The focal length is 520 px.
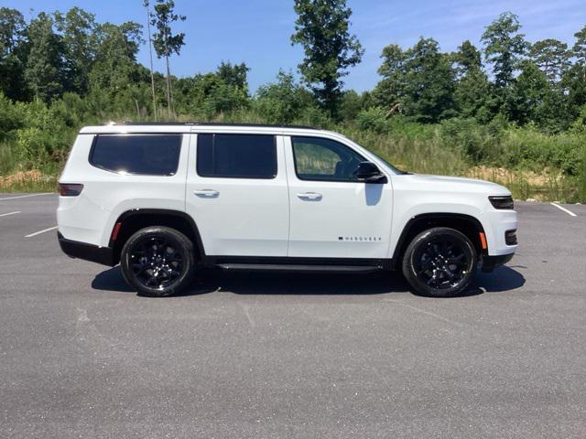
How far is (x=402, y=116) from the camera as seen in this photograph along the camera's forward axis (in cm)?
4588

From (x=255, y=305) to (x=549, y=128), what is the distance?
3291cm

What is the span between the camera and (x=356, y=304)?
584 cm

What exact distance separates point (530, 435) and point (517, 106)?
34.7 m

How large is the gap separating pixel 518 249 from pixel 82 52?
78.4m

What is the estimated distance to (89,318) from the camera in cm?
532

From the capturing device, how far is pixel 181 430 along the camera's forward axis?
3279 mm

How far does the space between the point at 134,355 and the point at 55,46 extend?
70.9 meters

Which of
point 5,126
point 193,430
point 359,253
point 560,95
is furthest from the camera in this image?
point 560,95

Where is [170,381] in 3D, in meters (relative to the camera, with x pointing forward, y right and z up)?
(3.94, -0.93, -1.23)

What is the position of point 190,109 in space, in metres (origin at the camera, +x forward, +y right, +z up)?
(29.86, -5.85, 6.32)

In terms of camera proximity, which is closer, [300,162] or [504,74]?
[300,162]

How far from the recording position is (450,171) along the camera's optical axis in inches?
772

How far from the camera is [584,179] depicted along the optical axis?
1656cm

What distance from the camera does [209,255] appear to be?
5.93m

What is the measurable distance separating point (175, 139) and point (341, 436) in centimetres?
395

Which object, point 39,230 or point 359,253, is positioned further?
point 39,230

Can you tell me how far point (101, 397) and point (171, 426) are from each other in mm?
703

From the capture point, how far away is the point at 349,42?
33.5 metres

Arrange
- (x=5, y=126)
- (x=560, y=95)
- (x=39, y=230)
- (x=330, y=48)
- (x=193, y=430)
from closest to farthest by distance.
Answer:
1. (x=193, y=430)
2. (x=39, y=230)
3. (x=5, y=126)
4. (x=330, y=48)
5. (x=560, y=95)

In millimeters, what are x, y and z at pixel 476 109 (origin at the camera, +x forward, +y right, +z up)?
(35094, 12366, 7432)

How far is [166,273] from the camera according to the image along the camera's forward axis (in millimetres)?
6008

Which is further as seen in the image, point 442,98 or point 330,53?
point 442,98
